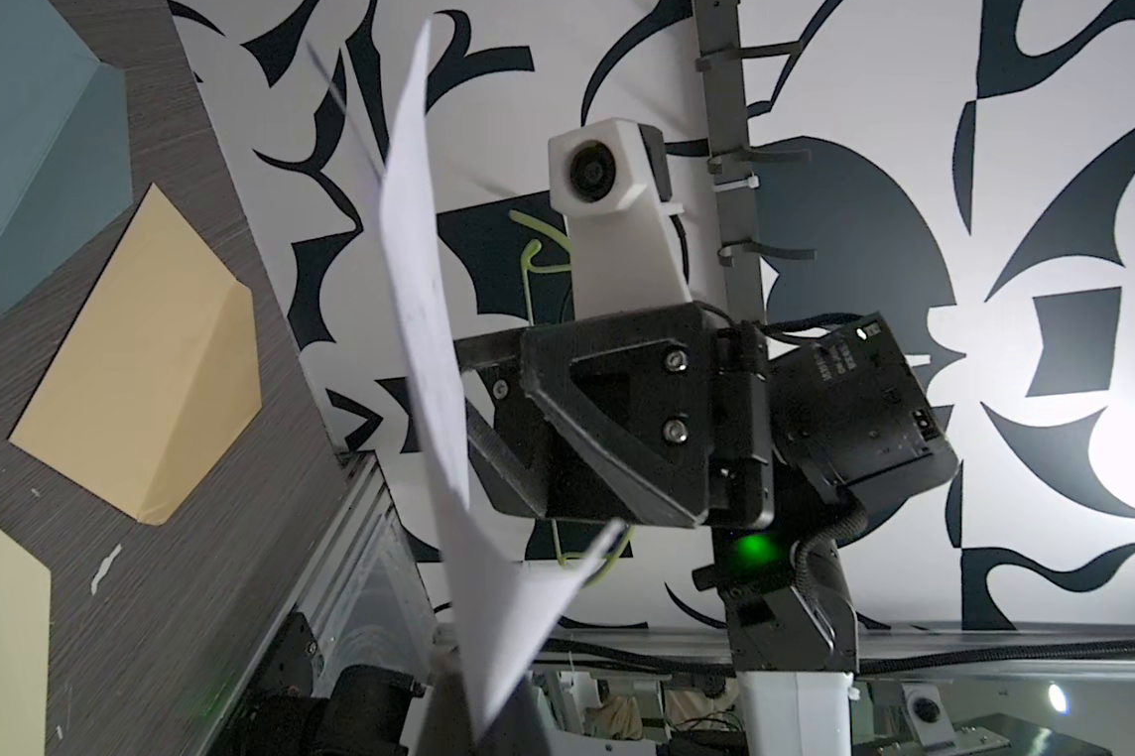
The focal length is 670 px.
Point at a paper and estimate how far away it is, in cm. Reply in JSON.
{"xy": [145, 402], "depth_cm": 49.9}
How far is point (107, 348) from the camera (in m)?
0.471
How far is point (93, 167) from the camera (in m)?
0.453
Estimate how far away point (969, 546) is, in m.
0.663
